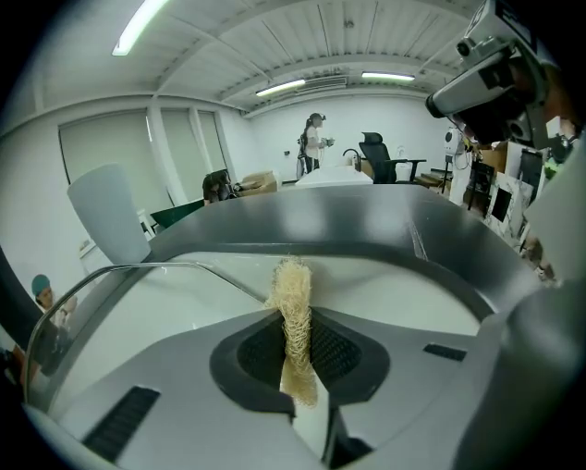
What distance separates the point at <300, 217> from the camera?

0.15 m.

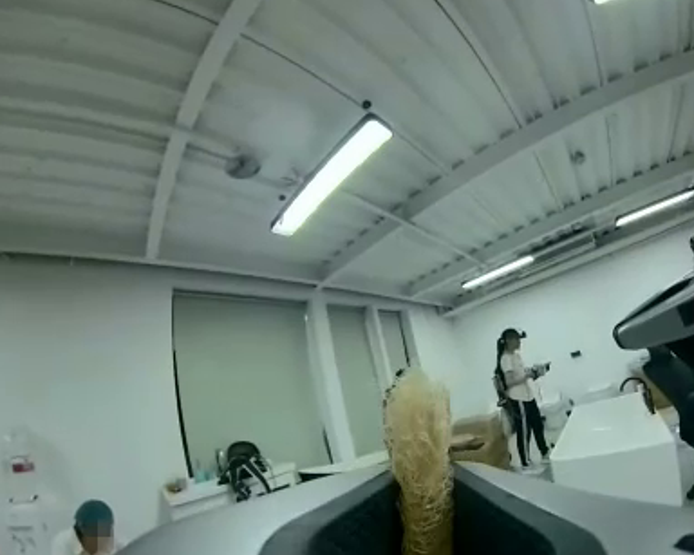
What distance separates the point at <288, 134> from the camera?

1.82 m.

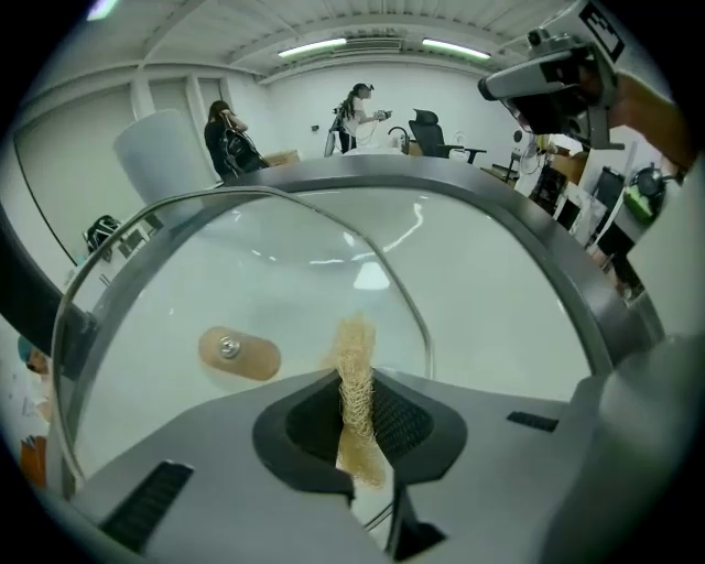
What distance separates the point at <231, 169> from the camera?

1.36 m.

